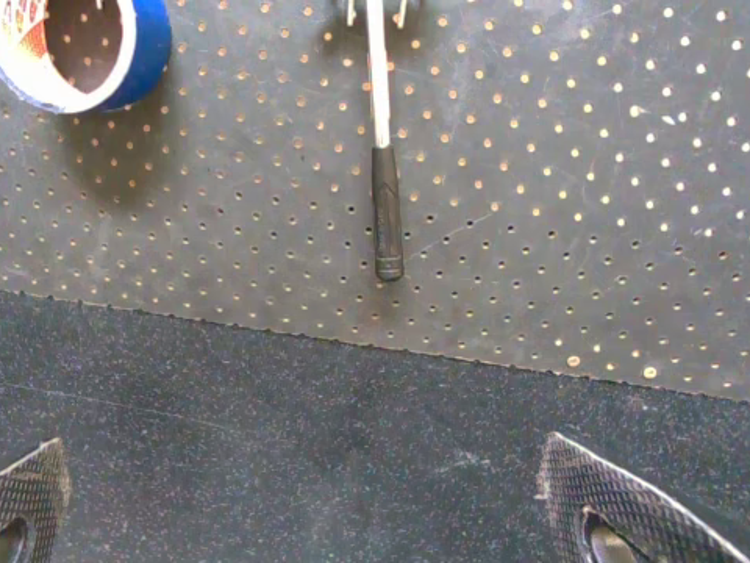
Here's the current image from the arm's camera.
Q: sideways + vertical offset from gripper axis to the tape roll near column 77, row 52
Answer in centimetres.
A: Left 15.1 centimetres / up 5.1 centimetres
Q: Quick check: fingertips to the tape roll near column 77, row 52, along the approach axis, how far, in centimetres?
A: About 28.1 centimetres
